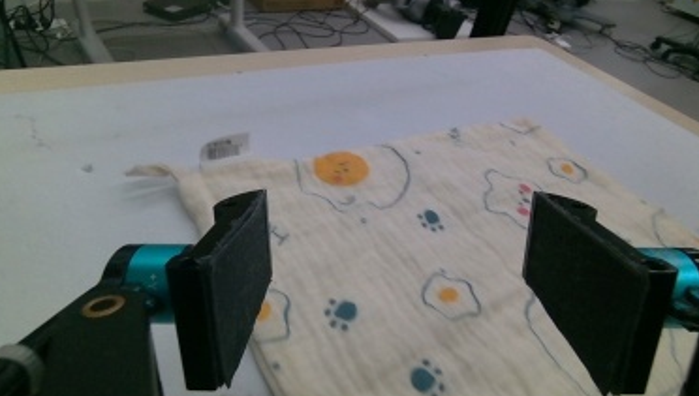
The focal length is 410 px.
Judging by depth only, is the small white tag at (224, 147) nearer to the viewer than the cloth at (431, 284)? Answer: No
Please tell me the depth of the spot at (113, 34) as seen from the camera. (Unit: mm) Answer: Around 1740 millimetres.
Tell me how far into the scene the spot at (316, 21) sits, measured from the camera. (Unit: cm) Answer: Roughly 221.5 centimetres.
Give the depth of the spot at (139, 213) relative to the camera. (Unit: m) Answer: 0.214 metres, roughly.
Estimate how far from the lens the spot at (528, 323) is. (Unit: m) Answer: Roughly 0.201 metres from the viewpoint.
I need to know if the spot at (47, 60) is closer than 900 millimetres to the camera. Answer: No
